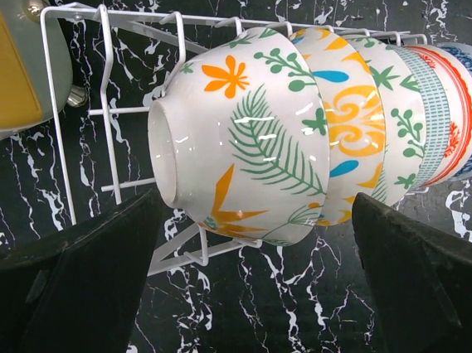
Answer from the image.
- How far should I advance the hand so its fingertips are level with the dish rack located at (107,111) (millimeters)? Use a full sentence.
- Along where the gripper points, the separation between its tips and the dish rack located at (107,111) is 63 mm.
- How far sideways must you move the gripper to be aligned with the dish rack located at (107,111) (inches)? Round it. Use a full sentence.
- For the fingers to line up with the dish rack located at (107,111), the hand should shift 4 in left.
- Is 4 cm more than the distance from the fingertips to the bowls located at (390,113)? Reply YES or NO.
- NO
